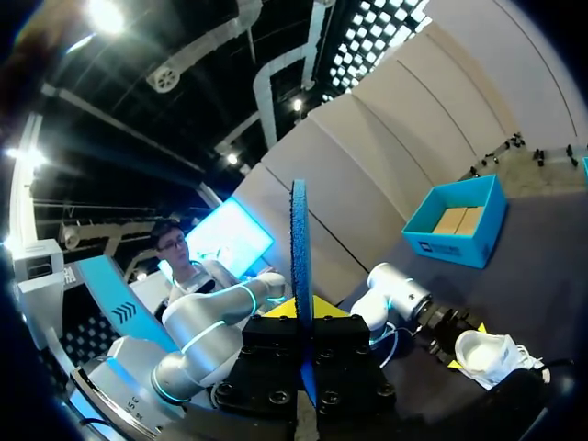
Q: From the point at (309, 115), how far is the point at (154, 129) in metres? Number only.
A: 4.20
Q: What's the distance from my viewpoint to the point at (230, 116) in metres? Number only.
A: 4.74
Q: For the point at (149, 157) and the point at (309, 115), how much farther from the camera is the first in metres? Number only.
A: 1.90
Q: Which is nearer to the camera, would you say: the point at (296, 76) or the point at (177, 121)?
A: point at (177, 121)
